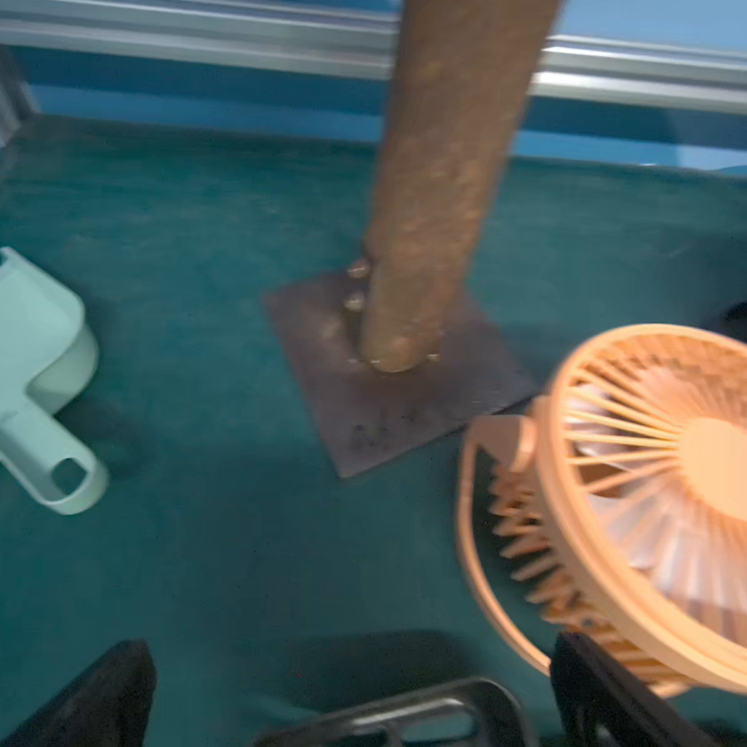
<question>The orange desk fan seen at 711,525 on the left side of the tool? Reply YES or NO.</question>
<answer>NO.</answer>
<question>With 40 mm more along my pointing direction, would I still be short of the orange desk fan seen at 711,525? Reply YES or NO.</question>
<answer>YES.</answer>
